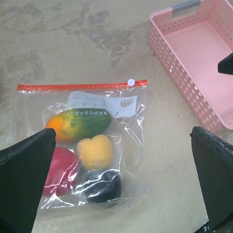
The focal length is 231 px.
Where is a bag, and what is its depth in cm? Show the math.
Location: (95, 106)
Opposite edges: (79, 85), (82, 205)
Apparent size = √((82 − 79)² + (205 − 85)²) = 120 px
Real size ≈ 23.2 cm
Distance = focal length × real size ÷ apparent size = 231 × 23.2 ÷ 120 = 44.7 cm
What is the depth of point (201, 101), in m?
0.447
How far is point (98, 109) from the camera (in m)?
0.418
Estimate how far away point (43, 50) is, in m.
0.523
